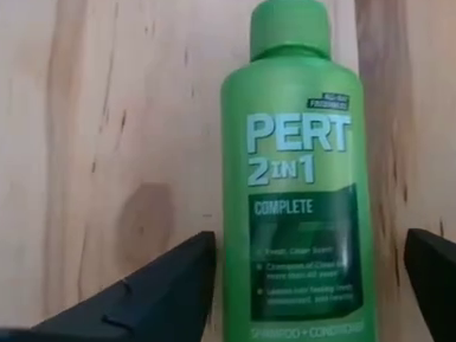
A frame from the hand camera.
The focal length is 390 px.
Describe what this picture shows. A green Pert 2 in 1 bottle is on a light wooden surface, with dark gripper fingers on either side of its lower part.
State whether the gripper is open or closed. It is open.
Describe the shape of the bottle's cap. The cap is roughly cylindrical.
Estimate the sideways and vertical offset of the green bottle @ (297, 201) from the gripper's line of sight. Report lengths in cm. Count right and down as positive. [-0.7, -2.4]
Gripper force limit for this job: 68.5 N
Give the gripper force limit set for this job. The gripper force limit is 68.5 N.
